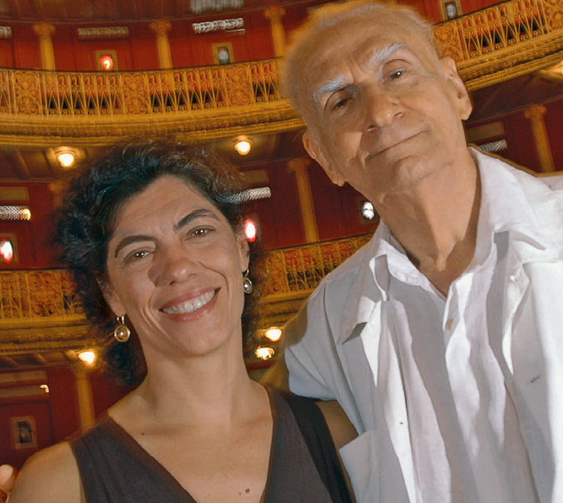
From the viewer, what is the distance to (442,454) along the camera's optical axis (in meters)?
1.93

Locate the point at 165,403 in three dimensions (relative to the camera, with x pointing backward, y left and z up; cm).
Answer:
(-210, 29, -38)

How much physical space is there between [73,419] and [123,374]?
12032mm

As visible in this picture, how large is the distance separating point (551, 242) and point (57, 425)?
13.0 m

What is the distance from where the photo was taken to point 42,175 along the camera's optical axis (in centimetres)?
1429

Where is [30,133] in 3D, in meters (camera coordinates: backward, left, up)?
(-12.88, 3.86, 1.81)

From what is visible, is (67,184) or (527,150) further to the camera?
(527,150)

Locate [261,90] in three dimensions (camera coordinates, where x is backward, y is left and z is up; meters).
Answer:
(-14.34, 0.34, 2.79)

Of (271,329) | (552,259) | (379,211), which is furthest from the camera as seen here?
(271,329)

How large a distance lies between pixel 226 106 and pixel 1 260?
459cm

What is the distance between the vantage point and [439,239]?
207 cm

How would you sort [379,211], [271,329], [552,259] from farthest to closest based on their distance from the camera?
[271,329], [379,211], [552,259]

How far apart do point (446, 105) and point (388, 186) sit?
0.29m

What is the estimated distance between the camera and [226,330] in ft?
6.86

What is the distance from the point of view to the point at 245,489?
2.00 metres

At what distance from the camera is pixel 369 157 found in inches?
82.6

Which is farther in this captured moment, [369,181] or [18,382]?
[18,382]

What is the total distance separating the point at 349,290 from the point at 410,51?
2.19 feet

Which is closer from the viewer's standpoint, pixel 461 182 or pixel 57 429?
pixel 461 182

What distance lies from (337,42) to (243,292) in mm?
724

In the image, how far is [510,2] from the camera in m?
13.1

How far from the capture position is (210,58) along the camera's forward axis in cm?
1518

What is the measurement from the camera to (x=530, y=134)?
13.9m
